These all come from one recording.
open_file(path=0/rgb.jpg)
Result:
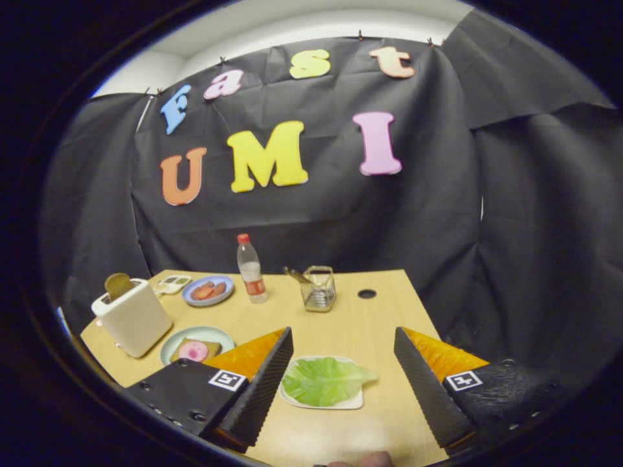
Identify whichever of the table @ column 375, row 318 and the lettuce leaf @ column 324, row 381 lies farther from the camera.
table
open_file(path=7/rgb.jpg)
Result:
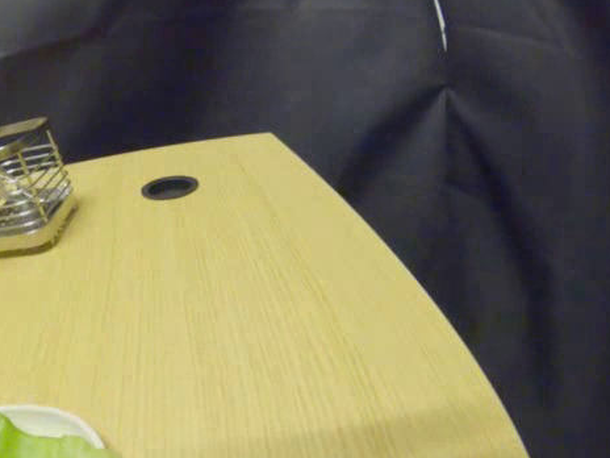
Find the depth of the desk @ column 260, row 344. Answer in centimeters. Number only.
23.2
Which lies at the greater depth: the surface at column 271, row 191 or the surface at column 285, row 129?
surface at column 285, row 129
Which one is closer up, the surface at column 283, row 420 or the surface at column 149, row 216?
surface at column 283, row 420
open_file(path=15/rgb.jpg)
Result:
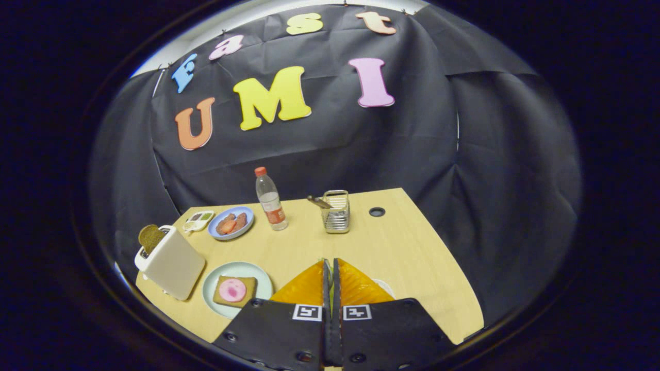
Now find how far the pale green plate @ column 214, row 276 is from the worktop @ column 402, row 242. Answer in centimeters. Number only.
53.9
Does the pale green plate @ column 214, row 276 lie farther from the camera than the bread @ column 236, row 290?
Yes.
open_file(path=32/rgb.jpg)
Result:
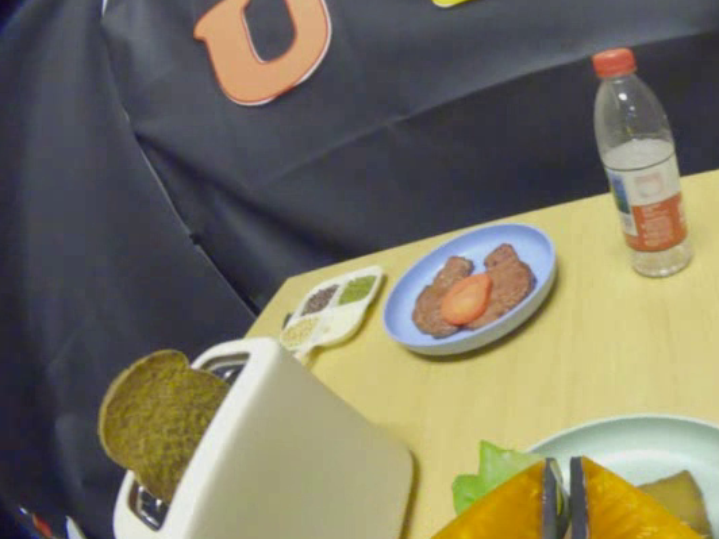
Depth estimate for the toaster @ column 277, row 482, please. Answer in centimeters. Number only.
21.5
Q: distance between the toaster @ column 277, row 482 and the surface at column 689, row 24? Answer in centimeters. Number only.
75.6
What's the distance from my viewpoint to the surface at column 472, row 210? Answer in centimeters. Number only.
75.3
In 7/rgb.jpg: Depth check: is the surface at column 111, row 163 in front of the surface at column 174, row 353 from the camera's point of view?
No.
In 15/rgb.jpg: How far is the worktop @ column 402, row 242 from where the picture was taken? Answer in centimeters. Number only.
41.1
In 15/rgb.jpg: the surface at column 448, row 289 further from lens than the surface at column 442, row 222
No.
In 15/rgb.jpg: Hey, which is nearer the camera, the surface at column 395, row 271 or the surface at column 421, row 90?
surface at column 395, row 271
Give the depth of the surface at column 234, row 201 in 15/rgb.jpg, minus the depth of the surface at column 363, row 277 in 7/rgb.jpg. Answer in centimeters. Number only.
53.9
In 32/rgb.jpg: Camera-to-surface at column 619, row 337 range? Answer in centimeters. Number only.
30.9
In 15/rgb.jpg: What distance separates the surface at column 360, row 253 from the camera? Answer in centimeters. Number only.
40.2
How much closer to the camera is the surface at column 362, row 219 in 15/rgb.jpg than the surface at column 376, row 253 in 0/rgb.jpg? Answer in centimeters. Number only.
32.5
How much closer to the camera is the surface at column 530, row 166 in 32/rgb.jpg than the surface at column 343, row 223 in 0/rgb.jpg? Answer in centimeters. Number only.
19.3
